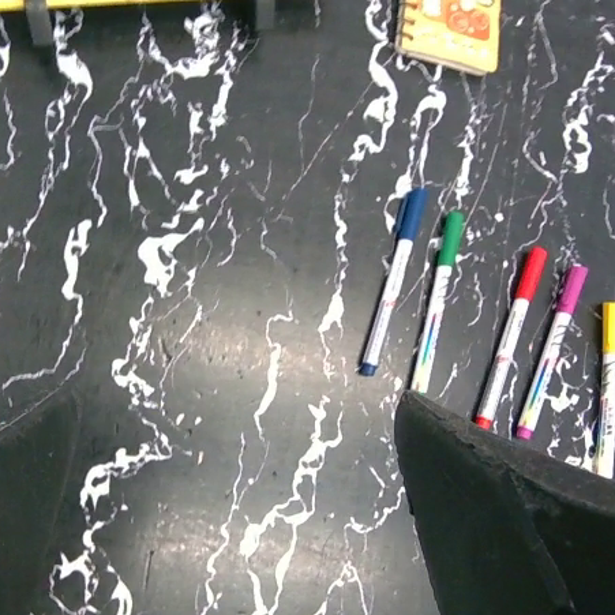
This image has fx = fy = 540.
Input: the magenta-purple pen cap at <574, 276> less than 200 millimeters from the end effector fingertips
Output: No
Input: How far ahead of your fingertips is the yellow pen cap at <611, 314>, counting only the way the gripper faces?
Output: 190 millimeters
Input: how far do I still have to push forward to be even with the spiral notebook at <447, 33>
Output: 347 millimeters
Input: Align with the yellow pen cap at <611, 314>: left or right?
Output: Right
Input: Is the spiral notebook at <447, 33> sitting left or right of the fingertips?
Output: Right
